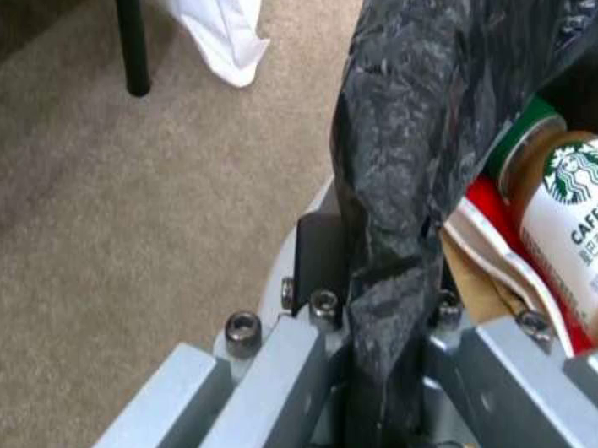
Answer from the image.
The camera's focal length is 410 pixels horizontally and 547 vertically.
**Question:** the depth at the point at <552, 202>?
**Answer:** The depth is 161 mm.

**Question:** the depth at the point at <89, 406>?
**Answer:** The depth is 356 mm.

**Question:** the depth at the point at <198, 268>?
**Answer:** The depth is 414 mm.

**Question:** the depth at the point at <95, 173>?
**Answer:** The depth is 424 mm.

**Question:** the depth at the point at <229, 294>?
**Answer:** The depth is 411 mm.

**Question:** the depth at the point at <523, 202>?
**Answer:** The depth is 173 mm.

